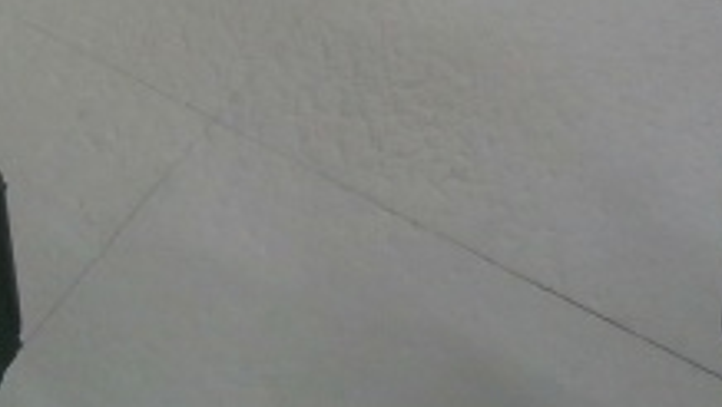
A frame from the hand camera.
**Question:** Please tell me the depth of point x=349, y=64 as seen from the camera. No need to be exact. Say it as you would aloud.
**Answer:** Eighteen centimetres.

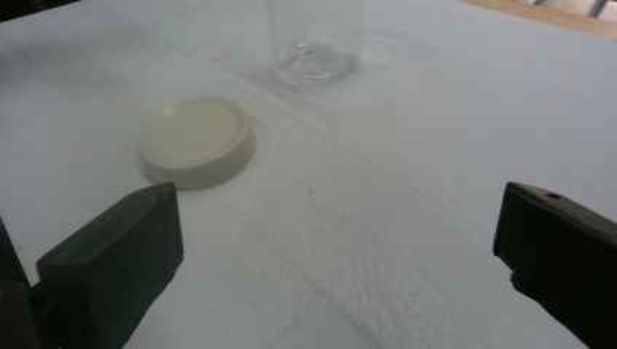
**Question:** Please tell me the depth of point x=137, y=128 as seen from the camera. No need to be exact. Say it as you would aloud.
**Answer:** Twenty-seven centimetres.

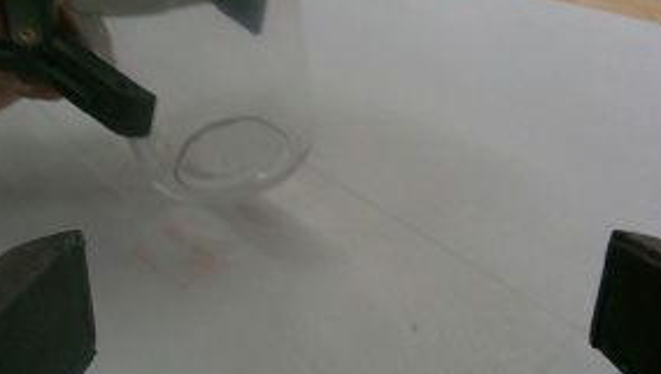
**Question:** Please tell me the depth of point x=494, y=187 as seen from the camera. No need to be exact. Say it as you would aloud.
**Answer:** Thirty centimetres.

